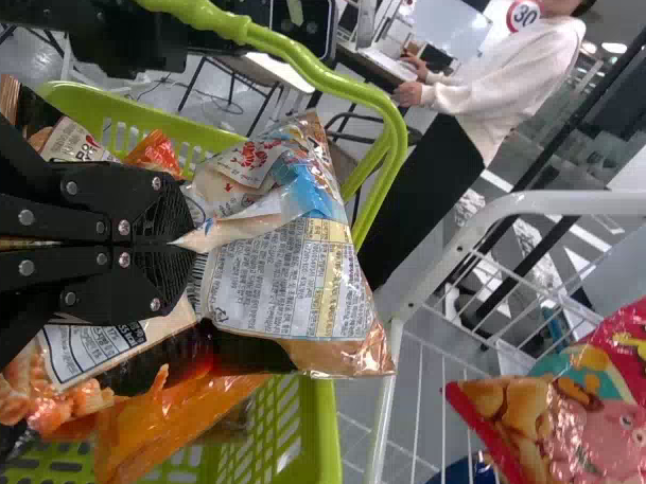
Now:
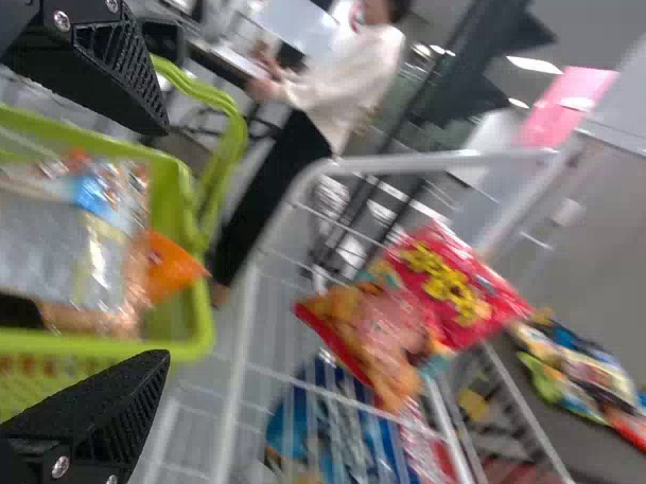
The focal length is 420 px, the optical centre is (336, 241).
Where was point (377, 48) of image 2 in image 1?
[552, 43]
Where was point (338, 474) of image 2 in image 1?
out of view
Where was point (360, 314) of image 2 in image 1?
[558, 436]
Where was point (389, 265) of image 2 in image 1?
[604, 356]
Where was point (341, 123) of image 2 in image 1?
[495, 131]
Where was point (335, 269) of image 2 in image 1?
[468, 290]
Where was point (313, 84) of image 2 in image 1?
[469, 85]
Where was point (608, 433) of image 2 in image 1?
out of view
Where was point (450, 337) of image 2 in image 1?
out of view
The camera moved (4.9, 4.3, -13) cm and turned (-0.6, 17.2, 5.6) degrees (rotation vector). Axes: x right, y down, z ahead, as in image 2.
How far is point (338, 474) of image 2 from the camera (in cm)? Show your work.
Same point in image 1: out of view, so can't triangulate
Depth by eye ≈ 42.5 cm
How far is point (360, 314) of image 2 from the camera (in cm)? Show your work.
Same point in image 1: (558, 436)
Lens distortion: small
With the camera's turn undone = (558, 436) rotated by (0.6, -17.2, -5.6) degrees = (430, 396)
Shift in y = 396 - 314 = 82 px
Pixels from centre = 396 - 241 = 155 px
Depth = (focal length · move down - pixels from centre · move ahead) / shift = (420 · 4.3 - 155 · (-13)) / 82 = (1806 - (-2015)) / 82 = 3821 / 82 = 46.6 cm
